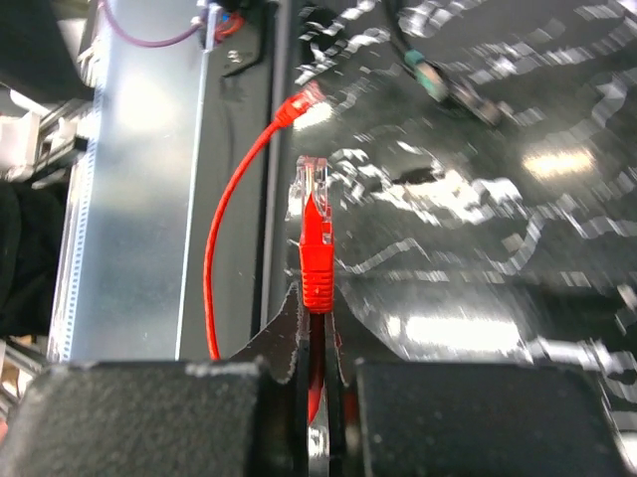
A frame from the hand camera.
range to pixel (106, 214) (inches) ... 25.3
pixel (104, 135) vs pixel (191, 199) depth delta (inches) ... 8.4
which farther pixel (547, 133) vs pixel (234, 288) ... pixel (234, 288)
